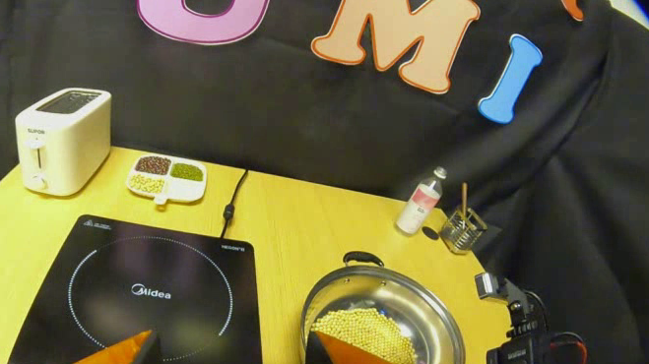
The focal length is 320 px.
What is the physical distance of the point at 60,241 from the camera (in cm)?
32.0

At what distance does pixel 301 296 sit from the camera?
439 millimetres

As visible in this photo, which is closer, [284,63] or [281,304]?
[281,304]

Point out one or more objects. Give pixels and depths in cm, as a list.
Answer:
- pot (383, 320): 43.2 cm

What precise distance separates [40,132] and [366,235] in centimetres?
64.4

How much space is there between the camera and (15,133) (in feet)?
1.444

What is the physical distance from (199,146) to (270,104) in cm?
18.7

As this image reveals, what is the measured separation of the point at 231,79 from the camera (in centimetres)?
57.9

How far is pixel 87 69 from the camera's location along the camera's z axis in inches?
18.27

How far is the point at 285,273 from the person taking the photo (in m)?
0.472

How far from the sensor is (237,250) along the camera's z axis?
40.6 centimetres

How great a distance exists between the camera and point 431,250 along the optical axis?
0.712 meters

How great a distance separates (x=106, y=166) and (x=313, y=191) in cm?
46.5

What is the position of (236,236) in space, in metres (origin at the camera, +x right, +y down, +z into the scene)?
(-0.144, 0.103, 0.500)

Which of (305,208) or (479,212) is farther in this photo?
(479,212)

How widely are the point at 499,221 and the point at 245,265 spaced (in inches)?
39.37

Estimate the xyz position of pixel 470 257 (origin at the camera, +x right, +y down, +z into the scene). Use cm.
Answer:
(40.6, 21.1, 76.6)
